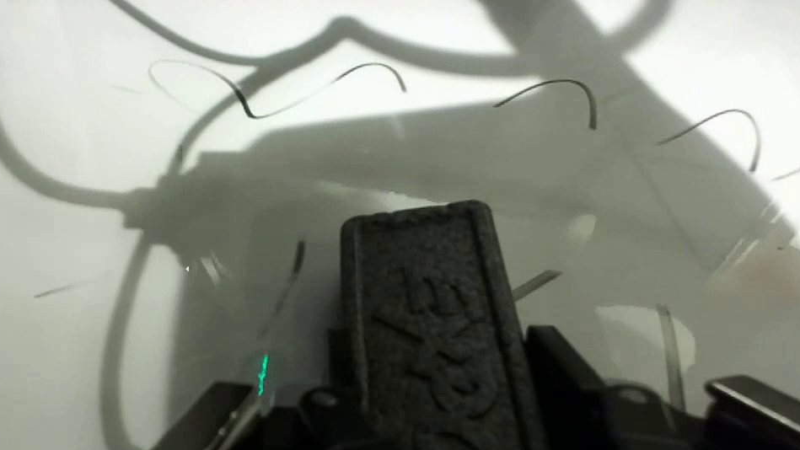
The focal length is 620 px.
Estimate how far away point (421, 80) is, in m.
0.336
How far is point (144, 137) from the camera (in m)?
0.298
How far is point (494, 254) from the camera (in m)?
0.163
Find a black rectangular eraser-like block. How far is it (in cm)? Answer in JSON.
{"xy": [448, 394], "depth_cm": 14.1}
